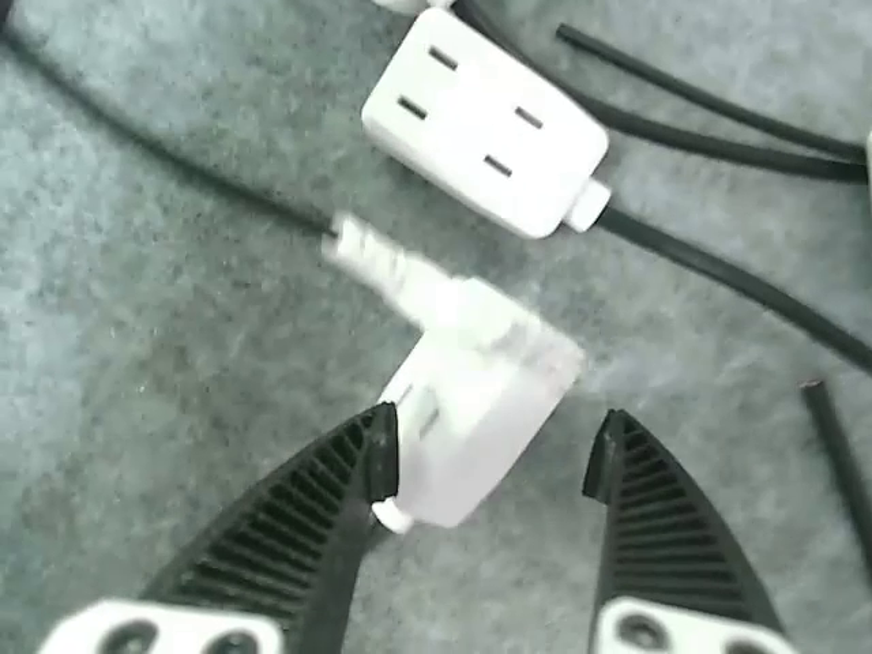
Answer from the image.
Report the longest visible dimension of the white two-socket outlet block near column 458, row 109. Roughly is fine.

Around 2 inches.

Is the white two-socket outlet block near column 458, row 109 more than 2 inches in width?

No.

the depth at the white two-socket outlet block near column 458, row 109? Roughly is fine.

Around 5 inches.

